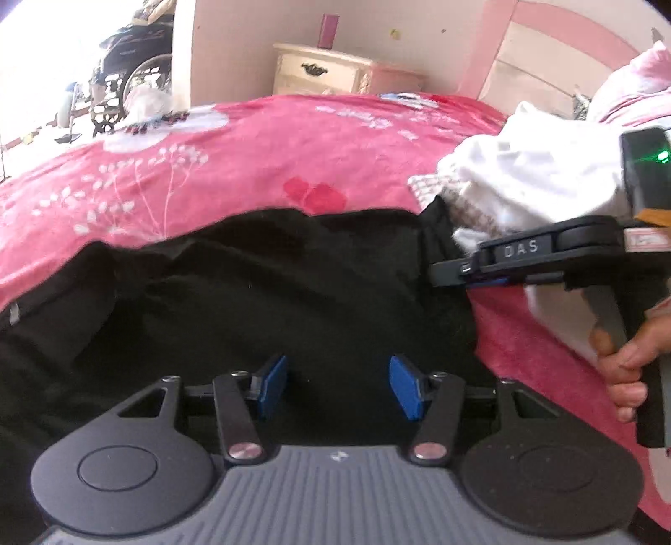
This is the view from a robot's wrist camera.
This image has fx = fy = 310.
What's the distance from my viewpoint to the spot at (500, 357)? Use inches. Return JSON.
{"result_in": 8}
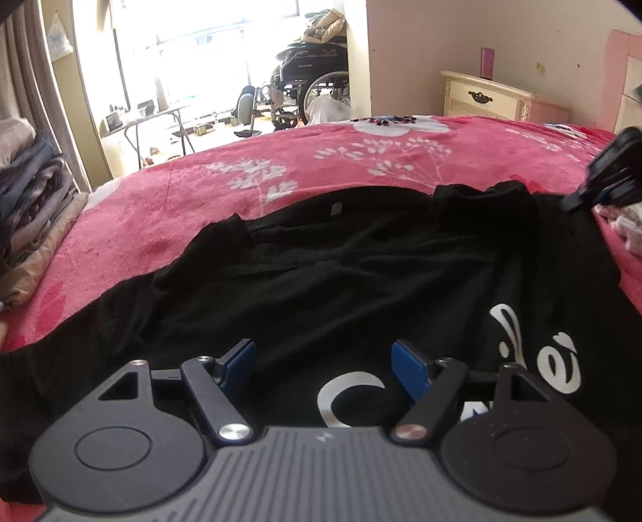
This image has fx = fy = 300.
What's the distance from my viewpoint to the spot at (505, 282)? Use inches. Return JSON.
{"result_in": 7}
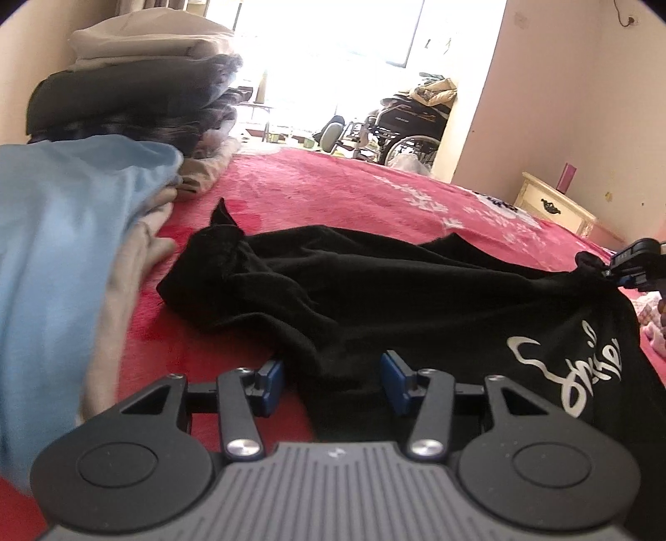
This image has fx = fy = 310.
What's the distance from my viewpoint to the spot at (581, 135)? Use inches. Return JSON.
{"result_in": 50}
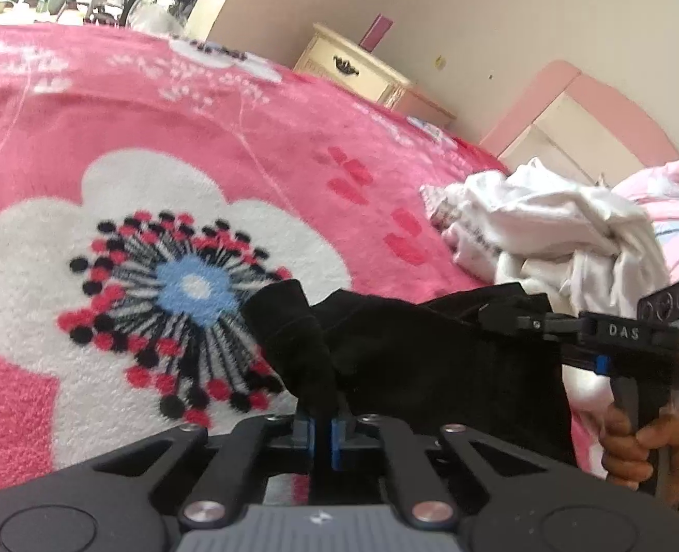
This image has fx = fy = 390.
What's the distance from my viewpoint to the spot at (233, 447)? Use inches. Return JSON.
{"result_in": 3}
